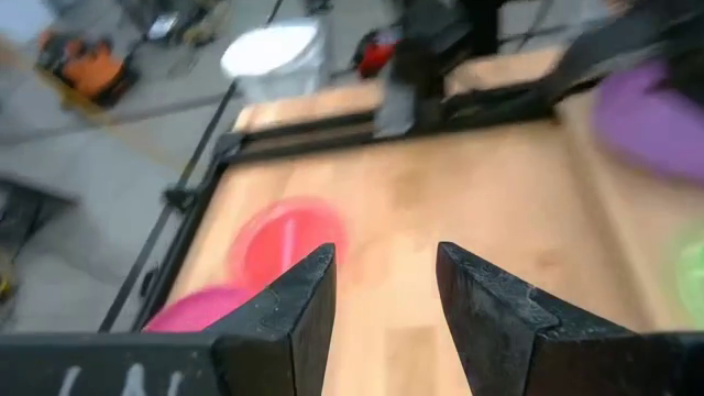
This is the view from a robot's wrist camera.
how far r the fingers from the magenta plate at column 197, row 310
Report lengths in millimetres.
391 mm
Left/right offset of the red-pink plate at column 288, row 238 with respect to the end effector? Report lengths in millimetres.
left by 100 mm
